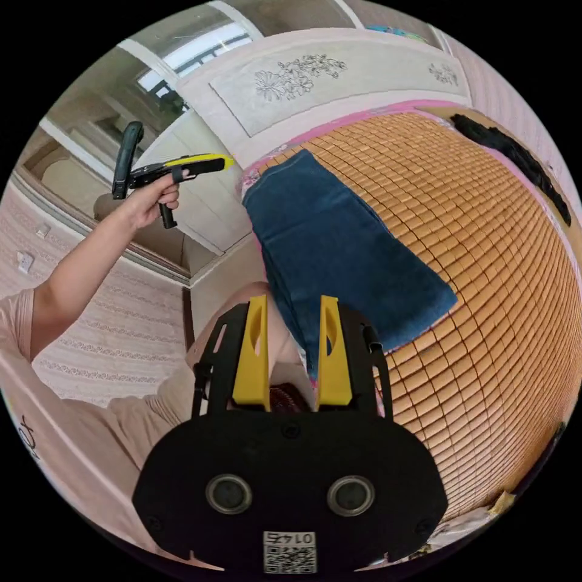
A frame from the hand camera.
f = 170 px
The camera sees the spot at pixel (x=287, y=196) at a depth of 40.0 cm.
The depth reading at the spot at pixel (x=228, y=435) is 4.1 cm.
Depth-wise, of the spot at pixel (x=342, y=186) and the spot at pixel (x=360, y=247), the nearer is the spot at pixel (x=360, y=247).
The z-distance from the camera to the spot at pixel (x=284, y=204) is 39.9 cm.
